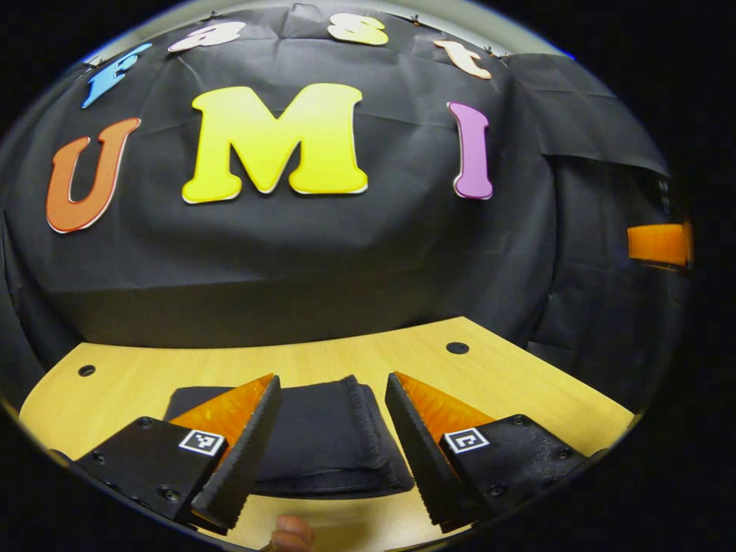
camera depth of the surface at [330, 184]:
413 mm.
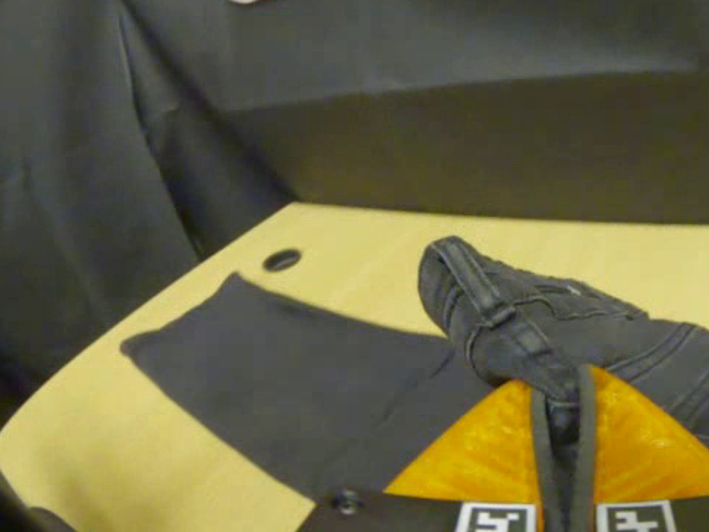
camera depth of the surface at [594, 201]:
453 mm.
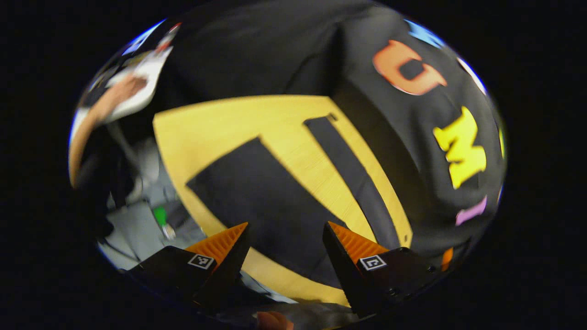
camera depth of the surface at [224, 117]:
279 mm.
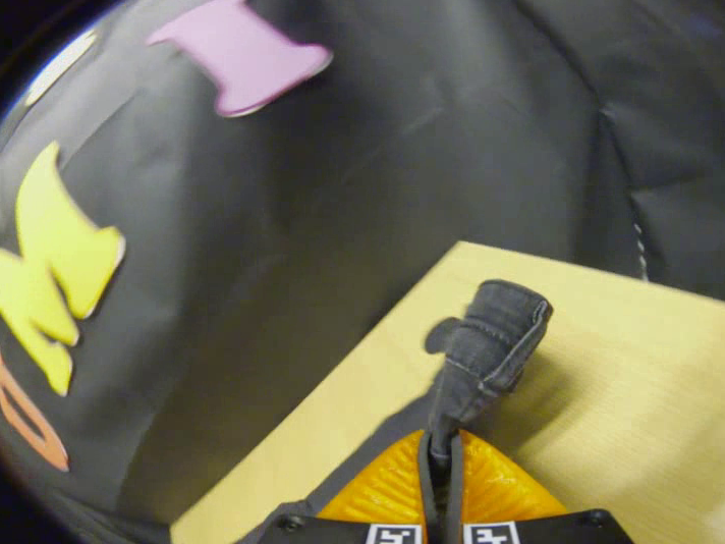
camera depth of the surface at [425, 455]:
101 mm.
